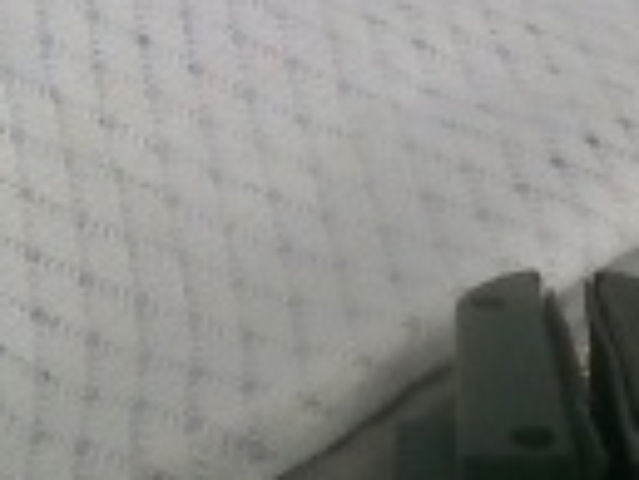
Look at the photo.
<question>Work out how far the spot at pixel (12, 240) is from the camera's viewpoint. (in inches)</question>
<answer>5.6 in</answer>
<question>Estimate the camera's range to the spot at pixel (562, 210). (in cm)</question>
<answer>14.4 cm</answer>
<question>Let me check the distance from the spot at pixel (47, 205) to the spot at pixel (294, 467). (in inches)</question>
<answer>2.0 in</answer>
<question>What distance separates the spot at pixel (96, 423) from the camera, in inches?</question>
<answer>4.7 in</answer>
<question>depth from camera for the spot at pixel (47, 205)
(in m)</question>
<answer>0.144 m</answer>
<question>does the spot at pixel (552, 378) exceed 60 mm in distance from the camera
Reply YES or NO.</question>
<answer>YES</answer>
